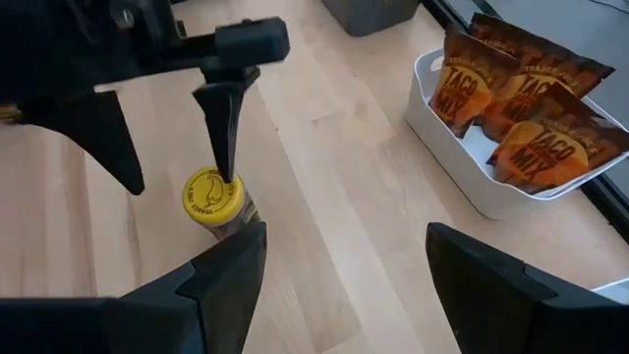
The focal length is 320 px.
Which half of the photo, right or left, would you crop off to get rid of the orange-brown foil packet at (553, 65)?
A. right
B. left
A.
Relative to the orange-brown foil packet at (553, 65), is a leftward gripper move in the camera view a move toward or away from it?
A. away from
B. toward
A.
